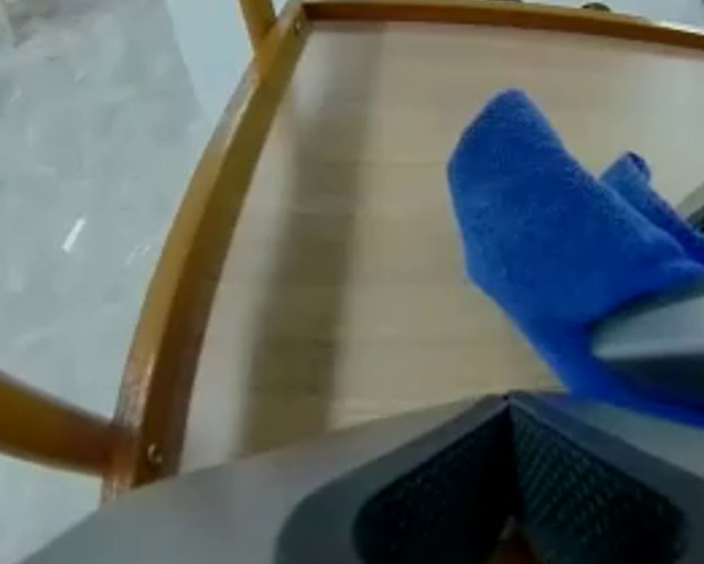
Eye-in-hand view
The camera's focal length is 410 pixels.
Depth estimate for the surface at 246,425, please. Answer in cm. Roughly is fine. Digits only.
14
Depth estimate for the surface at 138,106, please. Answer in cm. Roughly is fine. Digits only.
146
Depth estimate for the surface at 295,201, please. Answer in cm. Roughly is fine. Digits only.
18
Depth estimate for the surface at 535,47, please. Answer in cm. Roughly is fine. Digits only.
21
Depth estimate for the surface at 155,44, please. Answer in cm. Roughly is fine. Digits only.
173
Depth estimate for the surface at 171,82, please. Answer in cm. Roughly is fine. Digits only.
152
